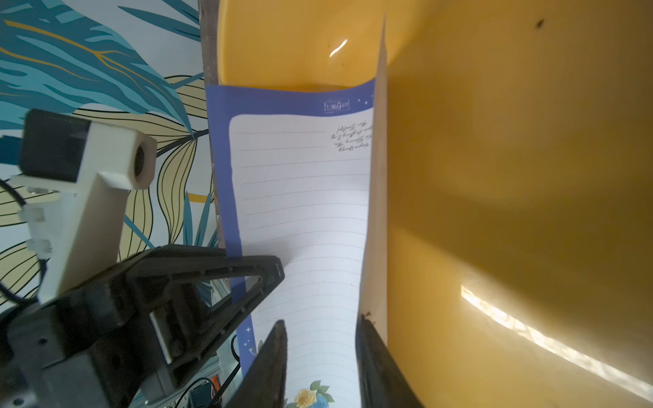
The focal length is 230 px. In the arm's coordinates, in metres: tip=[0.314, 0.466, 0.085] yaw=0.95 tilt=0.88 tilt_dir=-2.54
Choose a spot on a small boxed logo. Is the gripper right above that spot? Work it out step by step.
Small boxed logo: at (337, 106)
Where the gripper would land: (403, 278)
Gap right in the image ≈ -0.047 m
Gap up in the image ≈ 0.095 m
Image right, in the arm's axes = (cos(yaw), sin(yaw)) = (cos(0.95), sin(0.95)) = (0.582, 0.813)
Image up, in the arm's axes = (-sin(yaw), cos(yaw)) = (-0.813, 0.582)
Move = gap right × image right + gap up × image up = -0.047 × (0.582, 0.813) + 0.095 × (-0.813, 0.582) = (-0.105, 0.017) m
Goal = tip + move = (0.314, 0.466) + (-0.105, 0.017) = (0.209, 0.483) m
Distance to move = √((-0.105)² + 0.017²) = 0.106 m
Lined up (within 0.02 m)? 0.106 ≥ 0.02, so no
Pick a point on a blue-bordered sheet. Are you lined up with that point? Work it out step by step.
Blue-bordered sheet: at (300, 211)
Where the gripper would land: (403, 278)
Gap right in the image ≈ -0.062 m
Gap up in the image ≈ 0.030 m
Image right, in the arm's axes = (cos(yaw), sin(yaw)) = (cos(0.95), sin(0.95)) = (0.582, 0.813)
Image up, in the arm's axes = (-sin(yaw), cos(yaw)) = (-0.813, 0.582)
Move = gap right × image right + gap up × image up = -0.062 × (0.582, 0.813) + 0.030 × (-0.813, 0.582) = (-0.060, -0.033) m
Goal = tip + move = (0.314, 0.466) + (-0.060, -0.033) = (0.254, 0.433) m
Distance to move = √((-0.060)² + (-0.033)²) = 0.068 m
Lined up (within 0.02 m)? 0.068 ≥ 0.02, so no
